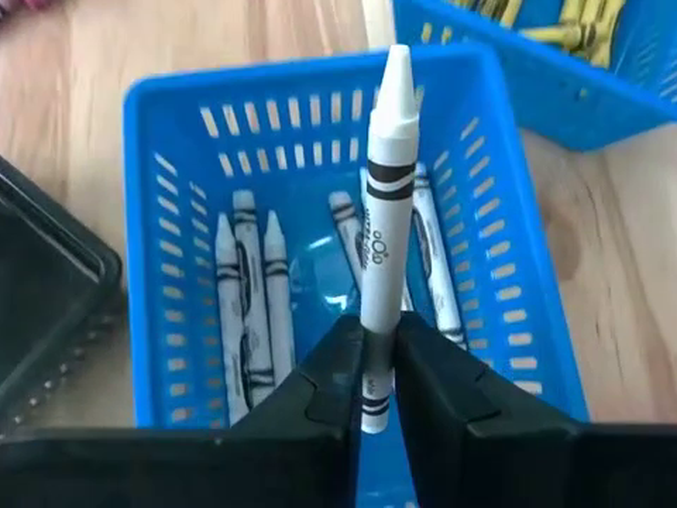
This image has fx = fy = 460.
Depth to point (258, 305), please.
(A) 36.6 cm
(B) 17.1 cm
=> (B) 17.1 cm
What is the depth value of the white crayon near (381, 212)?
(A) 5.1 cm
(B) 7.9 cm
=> (B) 7.9 cm
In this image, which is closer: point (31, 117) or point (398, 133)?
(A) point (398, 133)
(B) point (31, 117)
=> (A) point (398, 133)
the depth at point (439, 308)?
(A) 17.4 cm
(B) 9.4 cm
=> (A) 17.4 cm
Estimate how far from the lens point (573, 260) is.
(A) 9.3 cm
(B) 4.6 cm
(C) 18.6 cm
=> (C) 18.6 cm
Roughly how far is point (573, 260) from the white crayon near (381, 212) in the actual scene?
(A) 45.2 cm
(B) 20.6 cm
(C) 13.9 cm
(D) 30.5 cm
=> (C) 13.9 cm
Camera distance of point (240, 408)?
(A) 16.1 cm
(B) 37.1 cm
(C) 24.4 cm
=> (A) 16.1 cm
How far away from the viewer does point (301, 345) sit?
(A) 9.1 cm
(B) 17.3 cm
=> (B) 17.3 cm
